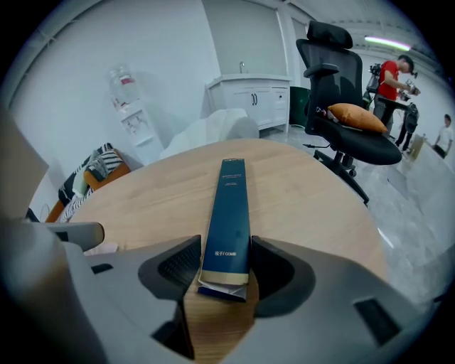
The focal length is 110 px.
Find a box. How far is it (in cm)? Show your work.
Position in the image: (227, 221)
Edge pixels: (210, 220), (249, 222)
Apparent span = sqrt((249 - 210)^2 + (222 - 220)^2) = 39 px
Real span ≈ 3.9 cm
Distance from the camera = focal length * real span / apparent span = 110 * 3.9 / 39 = 11.0 cm
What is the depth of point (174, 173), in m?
0.232
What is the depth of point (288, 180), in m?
0.155
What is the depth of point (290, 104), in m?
1.301
